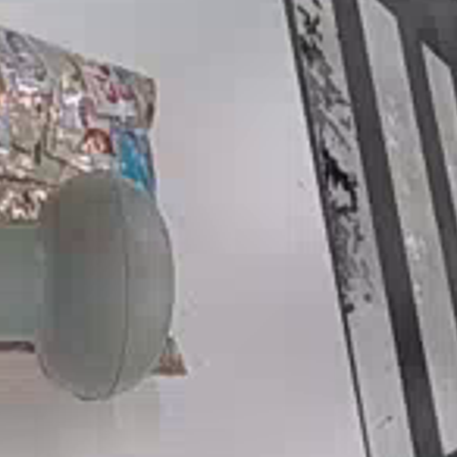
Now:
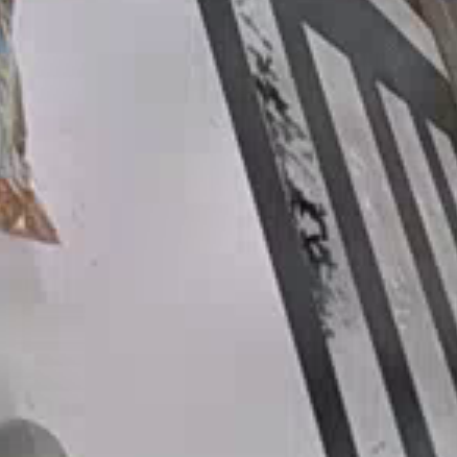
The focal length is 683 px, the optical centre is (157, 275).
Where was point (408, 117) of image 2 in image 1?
[448, 80]
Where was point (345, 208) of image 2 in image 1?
[378, 178]
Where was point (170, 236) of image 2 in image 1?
[259, 318]
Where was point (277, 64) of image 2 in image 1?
[324, 24]
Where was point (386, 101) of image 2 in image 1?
[428, 64]
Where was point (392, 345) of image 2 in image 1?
[408, 320]
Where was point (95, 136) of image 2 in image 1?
[200, 225]
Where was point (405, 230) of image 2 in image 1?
[433, 201]
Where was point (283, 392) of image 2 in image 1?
out of view
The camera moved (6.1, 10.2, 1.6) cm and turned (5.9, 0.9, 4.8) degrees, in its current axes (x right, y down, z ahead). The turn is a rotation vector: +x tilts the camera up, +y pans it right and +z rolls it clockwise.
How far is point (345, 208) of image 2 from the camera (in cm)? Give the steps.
Match in image 1: (378, 178)
Lens distortion: small
Without the rotation = (378, 178) rotated by (-5.9, -0.9, -4.8) degrees = (358, 232)
Parallax in y = 232 - 208 = 24 px
Pixels from centre = 232 - 275 = -43 px
Depth = (focal length * move down - pixels from centre * move ahead) / parallax = (683 * 10.2 - (-43) * 1.6) / 24 = (6966.6 - (-68.8)) / 24 = 7035.4 / 24 = 293.1 cm
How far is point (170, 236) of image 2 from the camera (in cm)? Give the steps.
Match in image 1: (259, 318)
Lens distortion: small
Without the rotation = (259, 318) rotated by (-5.9, -0.9, -4.8) degrees = (255, 381)
Parallax in y = 381 - 236 = 145 px
Pixels from centre = 381 - 275 = 106 px
Depth = (focal length * move down - pixels from centre * move ahead) / parallax = (683 * 10.2 - 106 * 1.6) / 145 = (6966.6 - 169.6) / 145 = 6797 / 145 = 46.9 cm
